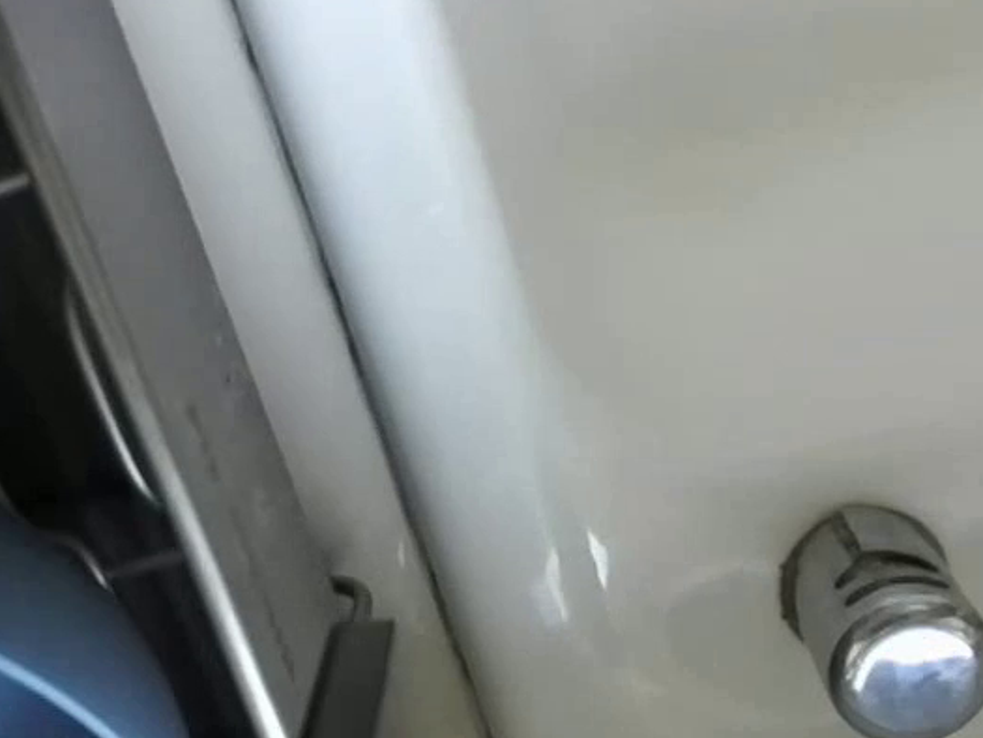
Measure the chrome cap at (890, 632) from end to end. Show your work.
Real span ≈ 6.4 cm
Edge pixels: (824, 516), (949, 735)
Span in pixels = √((949 - 824)² + (735 - 516)²) = 252 px
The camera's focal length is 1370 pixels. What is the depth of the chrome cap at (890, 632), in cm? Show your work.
Distance = focal length · real span / span in pixels = 1370 · 6.4 / 252 = 34.8 cm
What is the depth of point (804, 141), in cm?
33.2
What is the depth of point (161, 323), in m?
0.267
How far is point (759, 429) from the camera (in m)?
0.357
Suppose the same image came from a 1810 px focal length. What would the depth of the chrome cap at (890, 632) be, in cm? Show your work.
Distance = focal length · real span / span in pixels = 1810 · 6.4 / 252 = 46.0 cm
